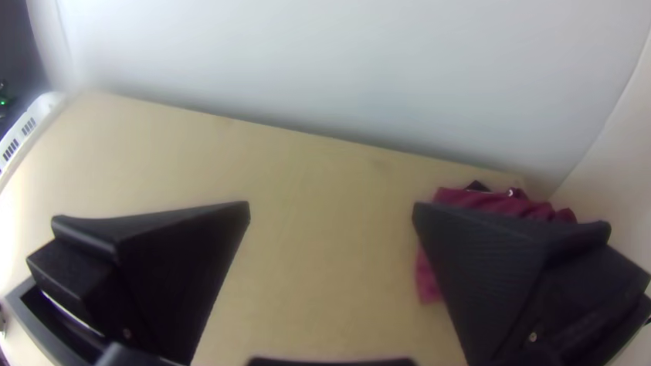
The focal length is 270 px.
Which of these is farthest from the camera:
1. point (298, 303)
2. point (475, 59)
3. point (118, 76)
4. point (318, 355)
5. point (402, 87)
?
point (118, 76)

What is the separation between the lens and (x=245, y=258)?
33.2cm

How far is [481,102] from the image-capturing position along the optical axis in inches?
17.70

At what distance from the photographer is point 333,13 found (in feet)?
1.250

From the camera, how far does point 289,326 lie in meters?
0.284

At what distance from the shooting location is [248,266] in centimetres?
32.5

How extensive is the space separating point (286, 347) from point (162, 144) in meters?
0.408

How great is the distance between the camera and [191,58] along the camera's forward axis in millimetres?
505

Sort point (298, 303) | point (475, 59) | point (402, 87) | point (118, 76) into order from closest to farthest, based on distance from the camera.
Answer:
point (298, 303) → point (475, 59) → point (402, 87) → point (118, 76)

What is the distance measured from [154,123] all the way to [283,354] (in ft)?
1.622

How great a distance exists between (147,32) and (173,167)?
1.247ft

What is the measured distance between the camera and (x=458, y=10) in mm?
323

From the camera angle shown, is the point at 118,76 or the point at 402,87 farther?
the point at 118,76

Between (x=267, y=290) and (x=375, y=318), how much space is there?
136 mm

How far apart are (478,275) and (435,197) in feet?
1.062

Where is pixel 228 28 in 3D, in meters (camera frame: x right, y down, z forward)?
(-0.196, -0.299, 0.435)

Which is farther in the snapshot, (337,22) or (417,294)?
(337,22)

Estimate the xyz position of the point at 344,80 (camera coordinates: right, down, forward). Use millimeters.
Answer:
(37, -197, 485)

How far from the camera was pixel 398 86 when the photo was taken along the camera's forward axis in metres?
0.468

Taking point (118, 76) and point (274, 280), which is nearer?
point (274, 280)

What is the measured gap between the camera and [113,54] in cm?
52.3

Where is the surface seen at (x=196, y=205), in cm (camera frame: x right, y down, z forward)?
(-19.6, 3.9, 37.2)

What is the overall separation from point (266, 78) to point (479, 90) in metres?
0.437
